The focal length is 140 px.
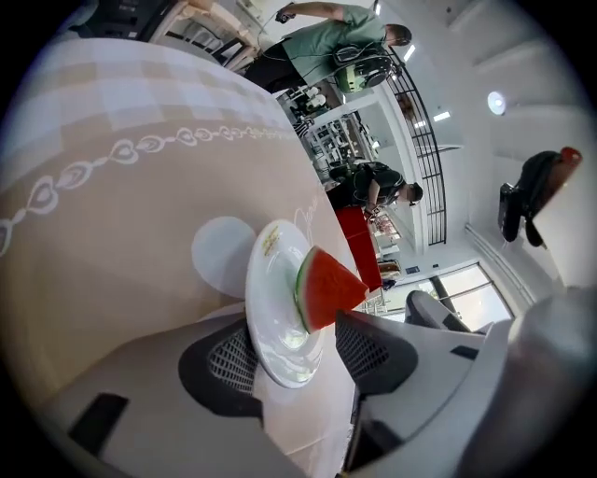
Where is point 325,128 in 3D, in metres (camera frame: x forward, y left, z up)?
(3.497, -0.724, 3.320)

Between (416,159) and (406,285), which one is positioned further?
(406,285)

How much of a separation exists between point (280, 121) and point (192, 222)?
313 mm

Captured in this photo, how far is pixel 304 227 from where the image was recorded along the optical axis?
8.49 inches

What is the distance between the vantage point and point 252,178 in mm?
137

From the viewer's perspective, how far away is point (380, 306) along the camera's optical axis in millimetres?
3355

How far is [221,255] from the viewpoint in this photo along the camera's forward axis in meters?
0.088

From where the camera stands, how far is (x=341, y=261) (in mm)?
359

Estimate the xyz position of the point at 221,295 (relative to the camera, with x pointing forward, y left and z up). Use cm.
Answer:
(8.0, 5.1, -3.6)

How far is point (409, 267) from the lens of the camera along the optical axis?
3.819 metres

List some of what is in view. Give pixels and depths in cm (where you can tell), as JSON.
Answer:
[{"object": "white plate", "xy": [275, 321]}, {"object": "wedge", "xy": [328, 285]}, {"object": "pale round disc", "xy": [219, 252], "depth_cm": 8.7}]

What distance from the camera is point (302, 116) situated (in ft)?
12.010

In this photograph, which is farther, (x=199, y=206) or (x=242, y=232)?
(x=242, y=232)

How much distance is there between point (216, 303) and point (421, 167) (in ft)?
17.065

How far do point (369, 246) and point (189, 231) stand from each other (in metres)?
1.277

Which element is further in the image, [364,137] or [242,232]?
[364,137]

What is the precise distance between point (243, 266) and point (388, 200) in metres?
1.721

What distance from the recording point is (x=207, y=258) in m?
0.079
